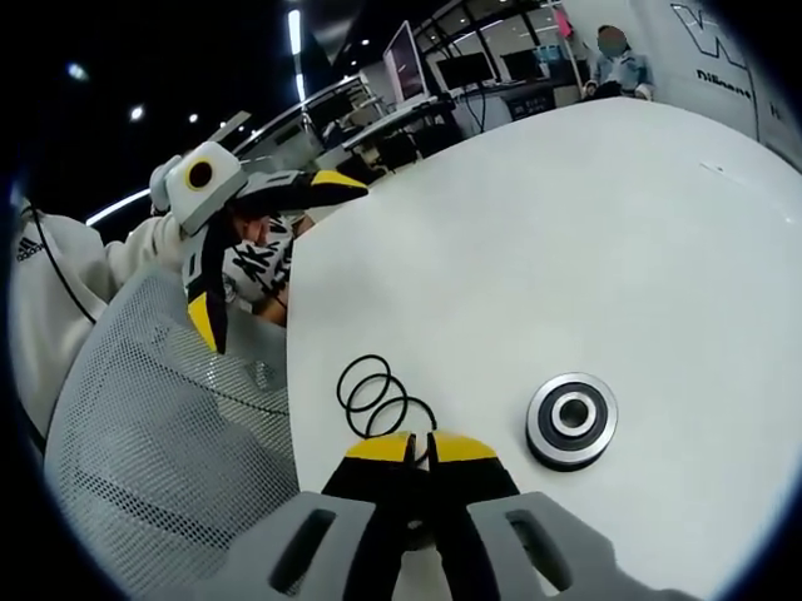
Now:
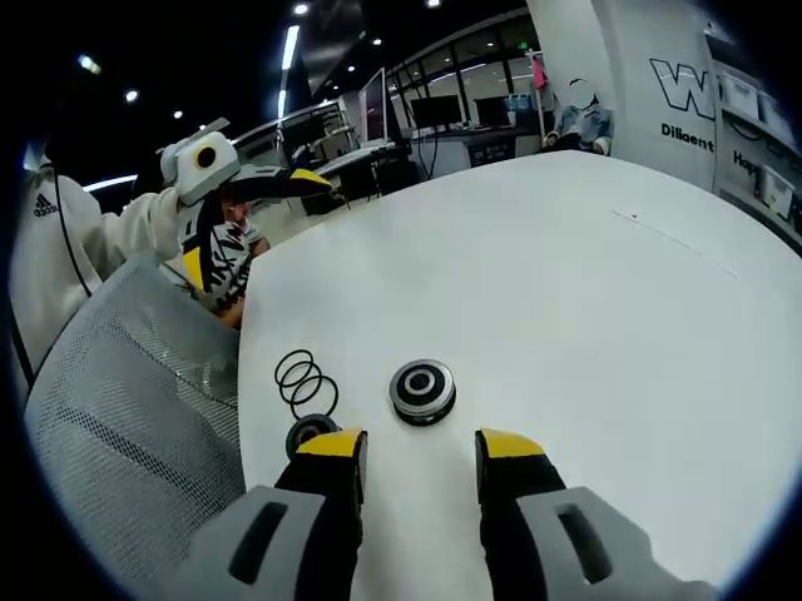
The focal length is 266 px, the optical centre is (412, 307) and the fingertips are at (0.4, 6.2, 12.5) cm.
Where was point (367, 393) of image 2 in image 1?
[480, 421]
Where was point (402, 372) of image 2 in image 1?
[545, 396]
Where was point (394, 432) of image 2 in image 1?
[524, 475]
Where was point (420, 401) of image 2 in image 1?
[576, 443]
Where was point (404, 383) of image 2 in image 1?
[550, 415]
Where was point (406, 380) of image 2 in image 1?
[554, 409]
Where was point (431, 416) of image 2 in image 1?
[583, 461]
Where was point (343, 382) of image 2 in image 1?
[441, 407]
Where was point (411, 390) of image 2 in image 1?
[562, 427]
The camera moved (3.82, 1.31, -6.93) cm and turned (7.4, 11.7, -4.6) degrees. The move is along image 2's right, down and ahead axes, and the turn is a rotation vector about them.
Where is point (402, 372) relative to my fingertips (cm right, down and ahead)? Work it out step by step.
Match in image 1: (545, 396)
Lens distortion: too large to triangulate
Estimated depth: about 17.3 cm
Right of the camera = (x - centre x) * depth / focal length = (402 - 412) * 17.3 / 266 = -0.7 cm
Down from the camera = (y - centre y) * depth / focal length = (372 - 307) * 17.3 / 266 = 4.2 cm
From the fingertips = (right, down, depth) - fingertips = (-0.7, 4.2, 17.3) - (0.4, 6.2, 12.5) = (-1.1, -2.0, 4.8) cm
Between the fingers? no
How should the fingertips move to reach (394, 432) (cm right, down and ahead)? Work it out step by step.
Match in image 1: (524, 475)
Lens distortion: too large to triangulate
Estimated depth: about 15.9 cm
Right of the camera: about -1.2 cm
Down from the camera: about 8.1 cm
From the fingertips = (right, down, depth) - fingertips = (-1.2, 8.1, 15.9) - (0.4, 6.2, 12.5) = (-1.6, 1.9, 3.4) cm
Between the fingers? no
